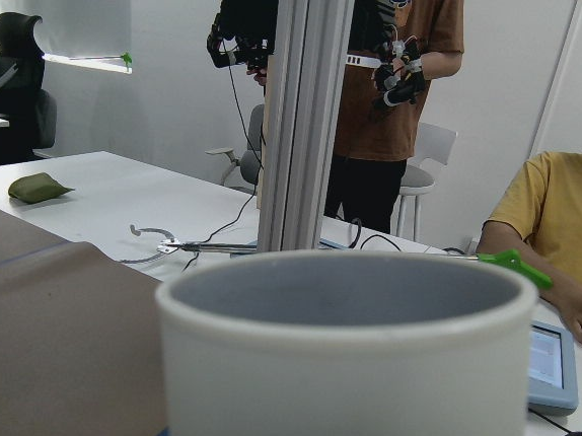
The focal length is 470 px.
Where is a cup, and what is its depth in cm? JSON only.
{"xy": [324, 367], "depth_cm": 7.1}
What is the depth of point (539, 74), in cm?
199.0
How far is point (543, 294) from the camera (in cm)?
94.2
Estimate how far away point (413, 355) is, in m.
0.072
